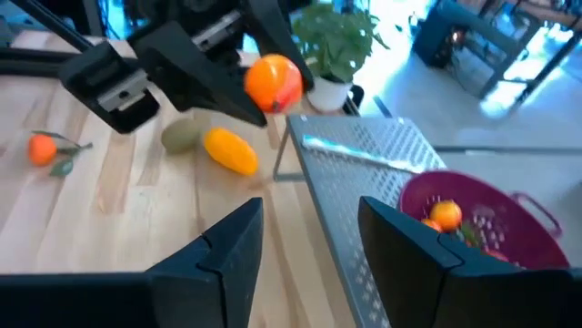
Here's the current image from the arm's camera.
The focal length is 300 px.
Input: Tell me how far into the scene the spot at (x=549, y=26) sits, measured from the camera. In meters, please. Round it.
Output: Roughly 2.77 m.
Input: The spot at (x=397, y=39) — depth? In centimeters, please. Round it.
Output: I'd say 366 cm.
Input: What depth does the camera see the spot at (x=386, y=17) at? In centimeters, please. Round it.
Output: Looks like 389 cm.
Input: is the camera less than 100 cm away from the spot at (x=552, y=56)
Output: no
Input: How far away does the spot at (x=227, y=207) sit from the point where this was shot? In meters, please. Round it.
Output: Around 0.46 m.
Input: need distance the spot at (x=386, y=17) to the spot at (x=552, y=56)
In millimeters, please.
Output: About 1850 mm apart.
